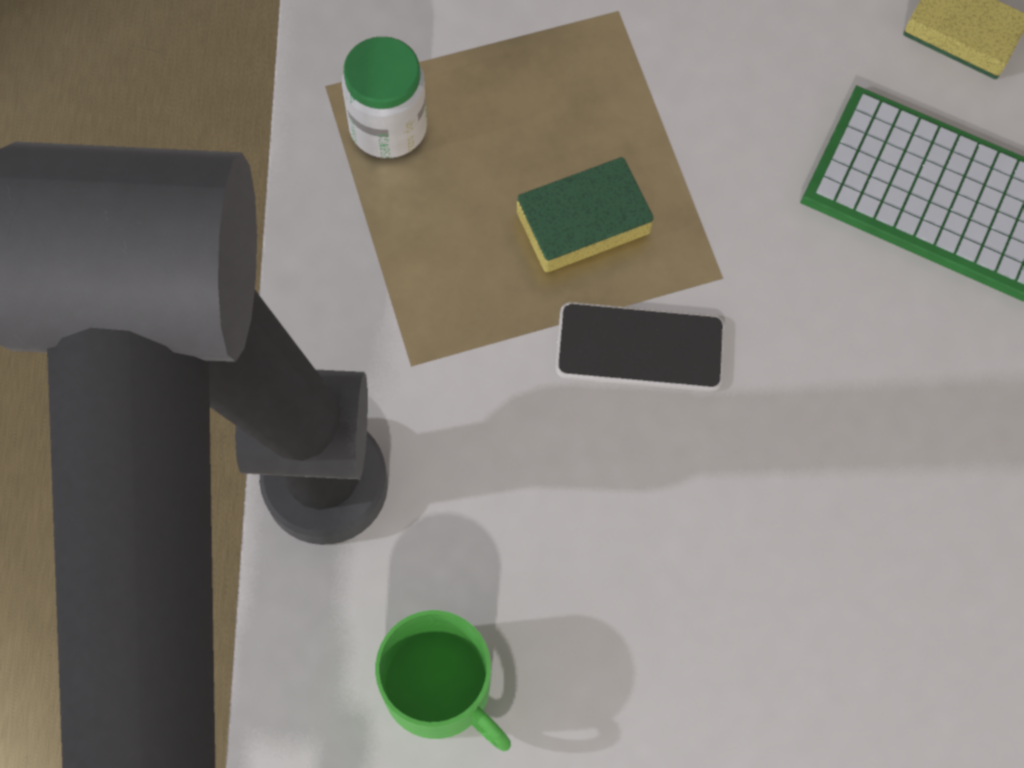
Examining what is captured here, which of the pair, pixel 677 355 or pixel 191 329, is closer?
pixel 191 329

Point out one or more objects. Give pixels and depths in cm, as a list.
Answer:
- mug [437,677]: 116.2 cm
- jar [384,96]: 123.2 cm

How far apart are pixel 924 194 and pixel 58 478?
94.7 cm

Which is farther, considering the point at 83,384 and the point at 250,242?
the point at 250,242

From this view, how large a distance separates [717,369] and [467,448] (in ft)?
0.735

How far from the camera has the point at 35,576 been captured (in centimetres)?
192.9

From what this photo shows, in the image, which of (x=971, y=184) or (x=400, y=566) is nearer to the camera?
(x=400, y=566)

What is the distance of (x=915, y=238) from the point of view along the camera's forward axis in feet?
4.235

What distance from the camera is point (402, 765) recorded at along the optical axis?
1.143 metres

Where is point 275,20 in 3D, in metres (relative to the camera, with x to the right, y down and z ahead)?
(-0.359, -0.552, 2.226)

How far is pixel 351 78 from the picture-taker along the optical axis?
1237mm

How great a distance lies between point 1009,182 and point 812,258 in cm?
19.3

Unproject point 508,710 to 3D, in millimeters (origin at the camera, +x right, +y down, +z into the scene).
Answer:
(-3, 258, 1159)

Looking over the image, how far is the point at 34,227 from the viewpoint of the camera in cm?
51.3

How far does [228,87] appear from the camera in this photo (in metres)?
2.184

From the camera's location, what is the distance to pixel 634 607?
1.188 m

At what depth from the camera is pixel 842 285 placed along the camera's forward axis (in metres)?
1.289

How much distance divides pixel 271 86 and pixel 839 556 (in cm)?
130.4
